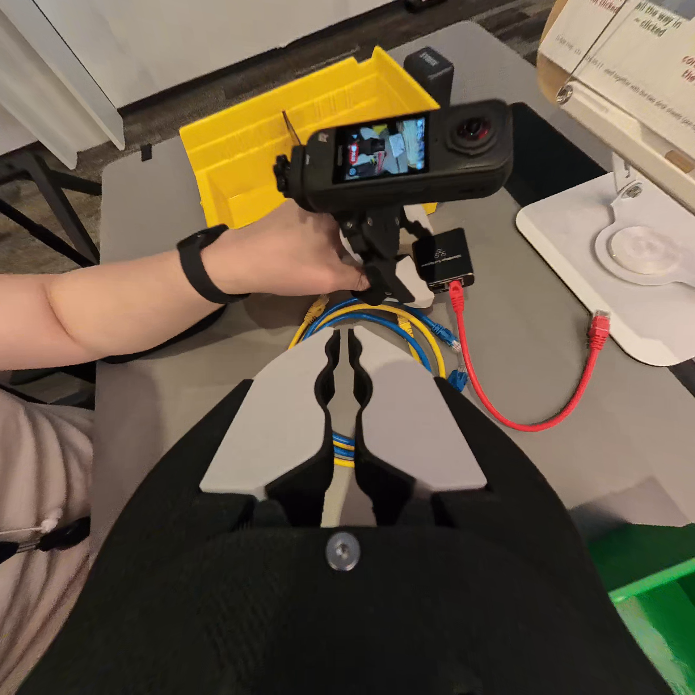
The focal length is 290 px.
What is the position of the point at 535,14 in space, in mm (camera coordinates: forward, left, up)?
(1855, -1198, 2120)

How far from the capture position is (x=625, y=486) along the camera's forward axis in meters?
0.240

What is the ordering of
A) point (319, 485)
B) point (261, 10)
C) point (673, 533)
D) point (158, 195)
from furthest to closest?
point (261, 10) > point (158, 195) > point (673, 533) > point (319, 485)

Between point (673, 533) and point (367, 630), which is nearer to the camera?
point (367, 630)

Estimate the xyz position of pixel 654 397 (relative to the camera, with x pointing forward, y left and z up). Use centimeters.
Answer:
(26.2, -27.6, -4.5)

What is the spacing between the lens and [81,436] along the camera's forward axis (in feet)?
1.185

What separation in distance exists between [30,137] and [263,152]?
9.456 ft

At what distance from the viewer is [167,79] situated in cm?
205.5

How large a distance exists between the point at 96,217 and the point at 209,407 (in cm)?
209.0

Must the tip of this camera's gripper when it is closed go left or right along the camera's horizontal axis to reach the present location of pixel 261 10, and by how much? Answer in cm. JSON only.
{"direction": "left", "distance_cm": 56.8}

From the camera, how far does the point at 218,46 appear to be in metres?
2.004

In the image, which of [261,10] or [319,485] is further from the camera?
[261,10]

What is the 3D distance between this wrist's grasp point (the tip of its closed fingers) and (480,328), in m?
0.223

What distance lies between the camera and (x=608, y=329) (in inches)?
11.00

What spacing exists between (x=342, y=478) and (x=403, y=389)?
0.711 feet

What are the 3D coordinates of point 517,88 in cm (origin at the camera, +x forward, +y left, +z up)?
(45.6, -26.7, 40.6)

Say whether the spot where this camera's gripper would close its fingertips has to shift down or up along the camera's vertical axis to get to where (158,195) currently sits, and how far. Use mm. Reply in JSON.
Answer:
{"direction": "up", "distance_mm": 250}

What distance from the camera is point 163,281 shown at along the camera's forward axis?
257 mm

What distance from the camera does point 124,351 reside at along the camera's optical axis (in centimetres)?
32.2

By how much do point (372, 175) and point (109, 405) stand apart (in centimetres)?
38.9

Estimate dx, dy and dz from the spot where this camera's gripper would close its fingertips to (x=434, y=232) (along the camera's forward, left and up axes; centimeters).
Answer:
(22.8, -11.3, 14.0)

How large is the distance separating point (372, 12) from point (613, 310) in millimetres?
3104

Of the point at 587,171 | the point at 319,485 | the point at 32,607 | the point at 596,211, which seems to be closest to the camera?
the point at 319,485

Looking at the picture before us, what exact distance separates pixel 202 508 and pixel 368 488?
0.126 feet

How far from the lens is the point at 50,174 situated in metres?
1.166

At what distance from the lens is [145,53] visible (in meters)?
1.917
